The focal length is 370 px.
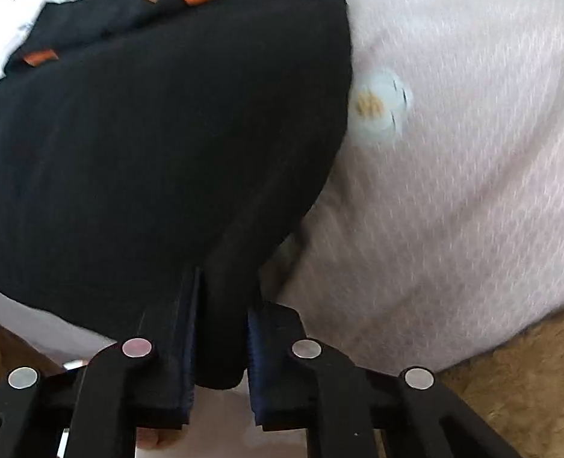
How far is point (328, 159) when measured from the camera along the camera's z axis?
0.142 m

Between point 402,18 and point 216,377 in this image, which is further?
point 402,18

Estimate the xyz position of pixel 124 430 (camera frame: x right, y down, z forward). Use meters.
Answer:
(-0.027, 0.038, 0.056)

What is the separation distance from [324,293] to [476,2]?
6.67 inches

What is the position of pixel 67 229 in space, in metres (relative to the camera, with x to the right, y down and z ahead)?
(-0.122, 0.003, 0.187)

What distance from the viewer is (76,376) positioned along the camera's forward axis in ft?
0.232

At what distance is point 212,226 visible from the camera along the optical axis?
0.154 meters

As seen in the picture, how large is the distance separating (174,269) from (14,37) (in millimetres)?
594

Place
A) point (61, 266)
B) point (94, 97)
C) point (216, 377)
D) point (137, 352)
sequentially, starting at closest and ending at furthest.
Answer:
1. point (137, 352)
2. point (216, 377)
3. point (61, 266)
4. point (94, 97)

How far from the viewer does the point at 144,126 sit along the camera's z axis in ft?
0.600

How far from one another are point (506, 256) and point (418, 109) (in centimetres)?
7.0

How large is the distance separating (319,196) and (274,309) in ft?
0.191

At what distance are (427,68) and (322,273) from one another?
0.101 metres

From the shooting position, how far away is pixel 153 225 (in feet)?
0.541

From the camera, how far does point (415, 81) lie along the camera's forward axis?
0.147 metres

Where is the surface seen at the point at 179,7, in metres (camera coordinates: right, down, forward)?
(-0.078, -0.177, 0.249)

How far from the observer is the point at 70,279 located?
0.613 feet

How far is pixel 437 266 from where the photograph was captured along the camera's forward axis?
5.13 inches

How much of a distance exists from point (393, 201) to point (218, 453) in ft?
1.914

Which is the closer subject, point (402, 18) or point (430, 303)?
point (430, 303)

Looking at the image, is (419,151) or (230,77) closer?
(419,151)

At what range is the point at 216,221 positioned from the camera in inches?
6.06

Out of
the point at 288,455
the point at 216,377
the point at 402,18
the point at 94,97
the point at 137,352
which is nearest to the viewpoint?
the point at 137,352
